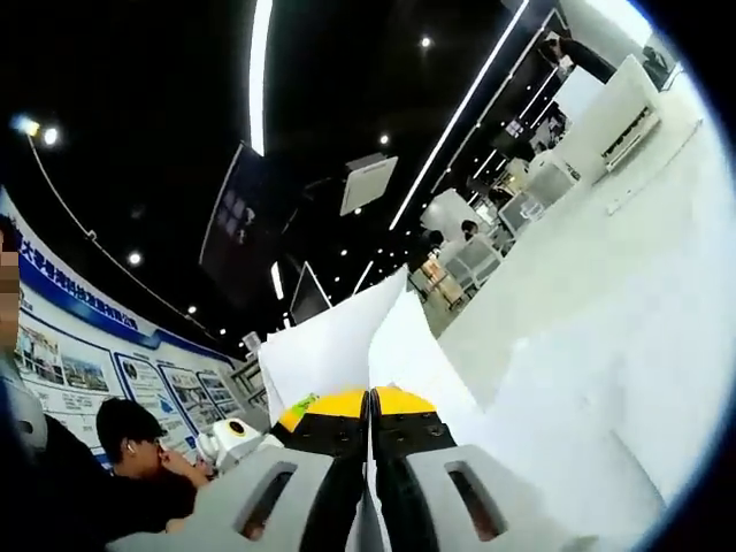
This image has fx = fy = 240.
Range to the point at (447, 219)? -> Approximately 6.06 m.
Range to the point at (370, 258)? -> Approximately 5.55 m.
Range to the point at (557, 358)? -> Approximately 0.15 m.
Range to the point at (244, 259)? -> Approximately 0.81 m.
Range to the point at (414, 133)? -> Approximately 3.47 m.
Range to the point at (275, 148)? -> Approximately 2.21 m.
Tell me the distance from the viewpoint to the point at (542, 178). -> Approximately 1.62 m.
